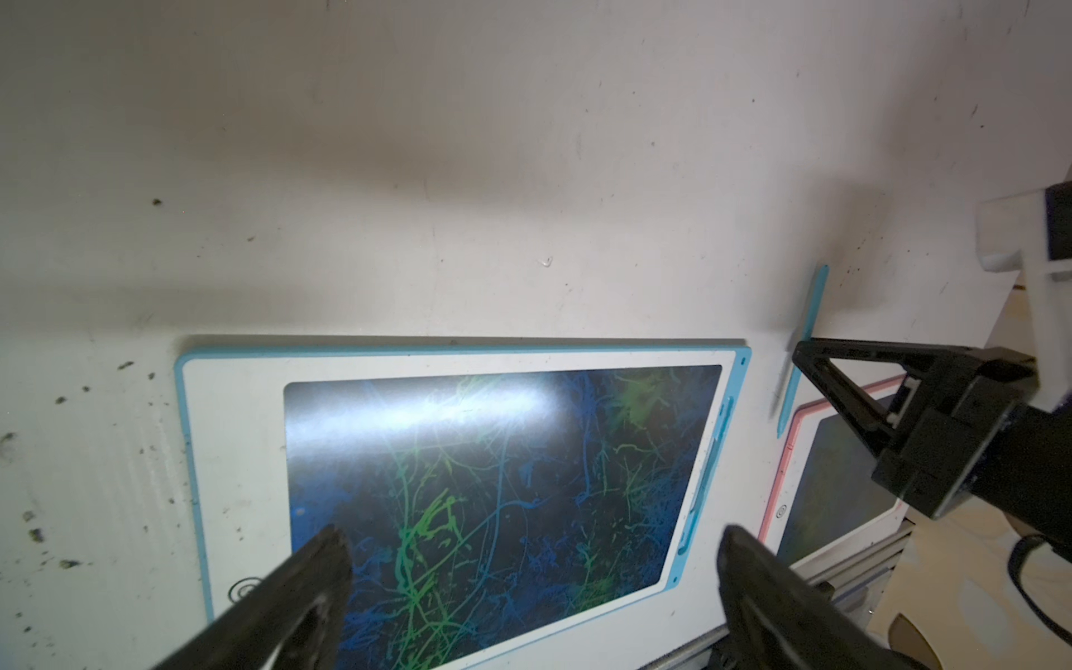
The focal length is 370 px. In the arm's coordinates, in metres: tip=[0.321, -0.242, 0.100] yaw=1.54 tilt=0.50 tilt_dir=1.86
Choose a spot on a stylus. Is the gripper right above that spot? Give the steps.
Stylus: at (809, 325)
Going straight down, the gripper lands at: (446, 398)
Error right in the picture ≈ 0.266 m
Error up in the picture ≈ -0.003 m
Picture right, in the arm's axes = (cos(yaw), sin(yaw)) = (cos(1.54), sin(1.54)) = (0.031, 1.000)
Picture up, in the arm's axes = (-sin(yaw), cos(yaw)) = (-1.000, 0.031)
Move = error right × picture right + error up × picture up = 0.266 × (0.031, 1.000) + (-0.003) × (-1.000, 0.031) = (0.011, 0.266) m
New position = tip + move = (0.321, -0.242) + (0.011, 0.266) = (0.332, 0.024) m
Length of the move = √(0.011² + 0.266²) = 0.266 m
Lined up (within 0.02 m)? 0.266 ≥ 0.02, so no
